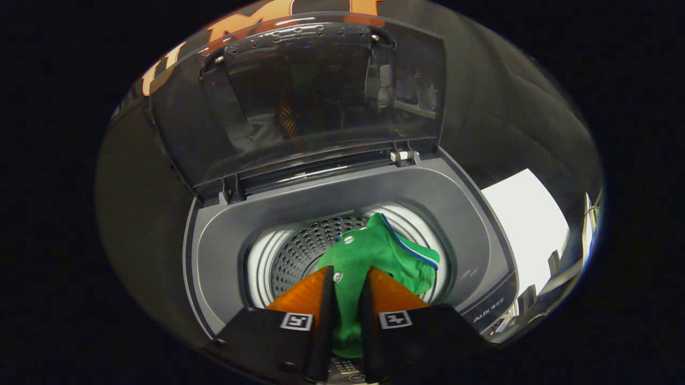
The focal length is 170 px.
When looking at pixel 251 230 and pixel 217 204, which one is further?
pixel 251 230

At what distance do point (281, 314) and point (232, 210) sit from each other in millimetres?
200

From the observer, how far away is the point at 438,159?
26.5cm

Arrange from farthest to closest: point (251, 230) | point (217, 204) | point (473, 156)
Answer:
point (473, 156) → point (251, 230) → point (217, 204)

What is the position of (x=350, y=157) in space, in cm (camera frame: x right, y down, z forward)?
(0.5, -6.8, 25.8)

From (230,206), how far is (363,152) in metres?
0.221

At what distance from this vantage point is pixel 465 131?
758 mm

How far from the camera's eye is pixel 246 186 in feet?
0.776

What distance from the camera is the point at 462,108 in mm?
650

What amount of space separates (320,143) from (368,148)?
7.4 cm

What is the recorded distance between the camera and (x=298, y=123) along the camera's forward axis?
8.64 inches

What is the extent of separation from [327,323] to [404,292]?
2.20 inches

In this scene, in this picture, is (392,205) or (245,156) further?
(392,205)

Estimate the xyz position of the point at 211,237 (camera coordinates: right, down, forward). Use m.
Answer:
(-0.188, 0.065, 0.175)

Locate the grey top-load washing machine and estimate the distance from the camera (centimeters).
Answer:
[225,235], 20.1 centimeters

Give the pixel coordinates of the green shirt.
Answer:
[374, 246]

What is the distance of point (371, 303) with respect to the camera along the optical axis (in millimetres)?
82

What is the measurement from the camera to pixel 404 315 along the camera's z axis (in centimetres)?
6.0

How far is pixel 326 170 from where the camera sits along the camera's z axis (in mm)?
256
